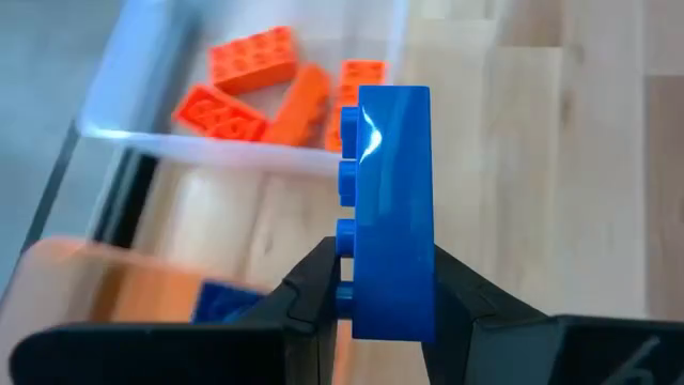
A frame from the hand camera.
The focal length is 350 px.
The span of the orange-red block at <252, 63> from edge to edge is 3.7 centimeters.
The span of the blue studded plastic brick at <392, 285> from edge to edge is 1.9 centimeters.
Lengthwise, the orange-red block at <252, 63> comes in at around 6.6 centimeters.
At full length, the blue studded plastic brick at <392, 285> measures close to 6.3 centimeters.
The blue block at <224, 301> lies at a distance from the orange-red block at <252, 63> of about 16.1 centimeters.
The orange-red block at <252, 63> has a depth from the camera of 24.5 centimeters.
